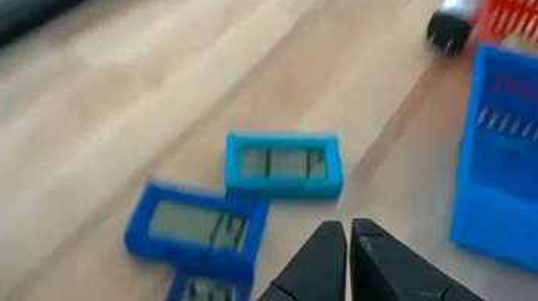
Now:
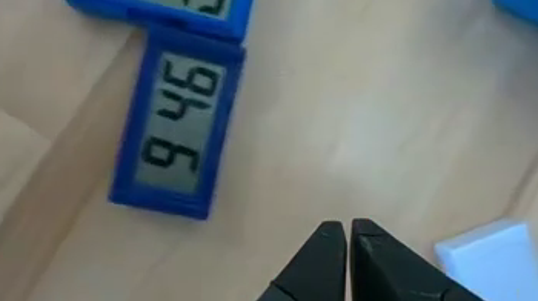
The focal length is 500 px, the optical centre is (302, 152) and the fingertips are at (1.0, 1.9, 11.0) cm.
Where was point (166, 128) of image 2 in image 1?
out of view
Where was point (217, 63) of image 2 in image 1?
[232, 281]
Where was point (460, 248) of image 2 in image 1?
out of view
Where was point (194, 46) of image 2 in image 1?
[215, 271]
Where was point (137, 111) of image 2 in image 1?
out of view
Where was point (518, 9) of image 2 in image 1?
[476, 245]
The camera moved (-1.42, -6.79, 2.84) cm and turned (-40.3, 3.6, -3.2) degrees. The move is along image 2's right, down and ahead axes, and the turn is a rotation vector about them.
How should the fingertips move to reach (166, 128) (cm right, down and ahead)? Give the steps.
Match in image 1: out of view, so can't triangulate
Depth ≈ 17.1 cm
Right of the camera = (x - centre x) × depth / focal length = (166 - 302) × 17.1 / 500 = -4.7 cm
Down from the camera = (y - centre y) × depth / focal length = (128 - 152) × 17.1 / 500 = -0.8 cm
From the fingertips = (right, down, depth) - fingertips = (-4.7, -0.8, 17.1) - (1.0, 1.9, 11.0) = (-5.7, -2.7, 6.1) cm
Between the fingers? no
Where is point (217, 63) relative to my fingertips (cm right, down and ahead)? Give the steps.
Match in image 1: (232, 281)
Lens distortion: small
With the camera's turn undone = (232, 281) rotated by (40.3, -3.6, 3.2) degrees = (194, -97)
Parallax in y = -97 - 63 = -160 px
Pixels from centre = -97 - 152 = -249 px
Depth = (focal length × move down - pixels from centre × move ahead) / parallax = (500 × (-6.79) - (-249) × 2.84) / (-160) = (-3395 - (-707.16)) / (-160) = -2687.84 / (-160) = 16.8 cm
Right of the camera = (x - centre x) × depth / focal length = (217 - 302) × 16.8 / 500 = -2.9 cm
Down from the camera = (y - centre y) × depth / focal length = (63 - 152) × 16.8 / 500 = -3.0 cm
From the fingertips = (right, down, depth) - fingertips = (-2.9, -3.0, 16.8) - (1.0, 1.9, 11.0) = (-3.9, -4.9, 5.8) cm
Between the fingers? no
